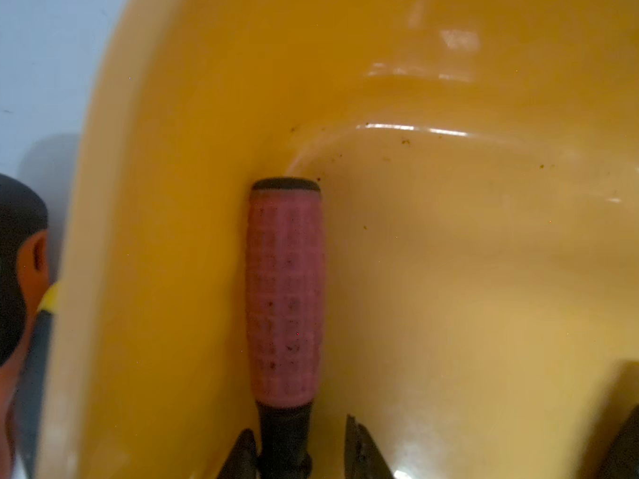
The camera sees the red-handled screwdriver located at (285, 237) at a depth of 7.5 cm.
Relative to where the jaws point in the wrist view, the red-handled screwdriver located at (285, 237) is 5.9 cm up.
Measured sideways from the fingers, the position of the red-handled screwdriver located at (285, 237) is 0.4 cm to the left.
